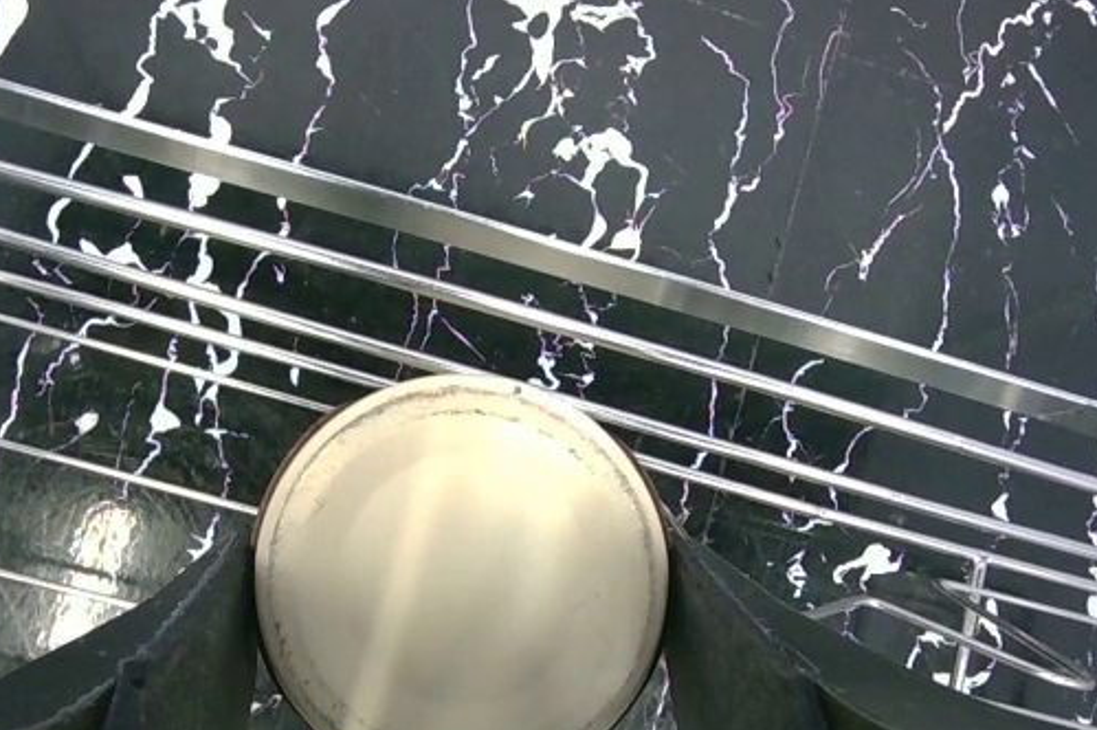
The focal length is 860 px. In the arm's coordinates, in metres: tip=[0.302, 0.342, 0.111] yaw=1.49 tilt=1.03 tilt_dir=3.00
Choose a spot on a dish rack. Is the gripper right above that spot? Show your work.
Dish rack: pixel (1003, 577)
Spot straight below the gripper: (466, 561)
Offset right in the picture ≈ 0.179 m
Offset up in the picture ≈ -0.003 m
Picture right, in the arm's axes = (cos(yaw), sin(yaw)) = (cos(1.49), sin(1.49)) = (0.081, 0.997)
Picture up, in the arm's axes = (-sin(yaw), cos(yaw)) = (-0.997, 0.081)
Move = offset right × picture right + offset up × picture up = 0.179 × (0.081, 0.997) + (-0.003) × (-0.997, 0.081) = (0.017, 0.178) m
New position = tip + move = (0.302, 0.342) + (0.017, 0.178) = (0.319, 0.520) m
Distance to move = √(0.017² + 0.178²) = 0.179 m
Lined up (within 0.02 m)? 0.179 ≥ 0.02, so no
